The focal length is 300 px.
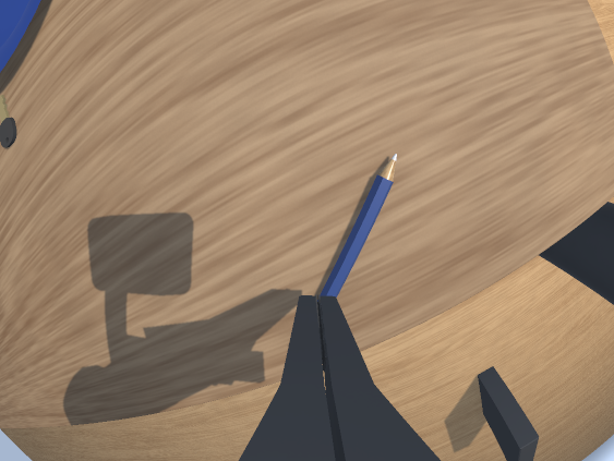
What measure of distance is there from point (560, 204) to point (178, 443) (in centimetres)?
177.6

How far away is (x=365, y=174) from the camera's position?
0.429 feet

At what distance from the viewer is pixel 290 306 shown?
0.492 ft

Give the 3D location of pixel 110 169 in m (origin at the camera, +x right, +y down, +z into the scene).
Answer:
(-0.102, -0.033, 0.128)

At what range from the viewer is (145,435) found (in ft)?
3.90

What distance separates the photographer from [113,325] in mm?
156

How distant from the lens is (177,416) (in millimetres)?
1116

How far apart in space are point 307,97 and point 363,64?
0.099 feet

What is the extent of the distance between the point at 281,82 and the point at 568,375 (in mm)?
2037

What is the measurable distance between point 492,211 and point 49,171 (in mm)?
253

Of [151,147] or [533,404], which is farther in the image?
[533,404]

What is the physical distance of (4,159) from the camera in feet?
0.40

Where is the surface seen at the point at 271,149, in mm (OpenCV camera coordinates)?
(-16, -36, 128)

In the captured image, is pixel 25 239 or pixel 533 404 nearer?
pixel 25 239

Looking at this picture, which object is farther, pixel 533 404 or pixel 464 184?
pixel 533 404

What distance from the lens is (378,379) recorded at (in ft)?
3.36

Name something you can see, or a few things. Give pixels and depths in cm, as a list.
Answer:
- key (5,124): 11.3 cm
- pencil (361,229): 13.0 cm

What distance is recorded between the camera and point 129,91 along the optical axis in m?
0.12
